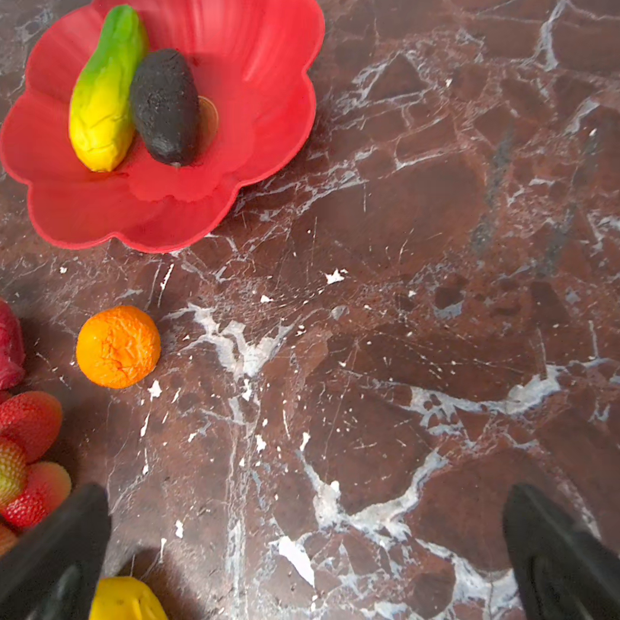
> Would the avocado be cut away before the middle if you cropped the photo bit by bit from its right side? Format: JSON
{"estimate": "no"}
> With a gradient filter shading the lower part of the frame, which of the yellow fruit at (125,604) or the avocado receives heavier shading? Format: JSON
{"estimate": "the yellow fruit"}
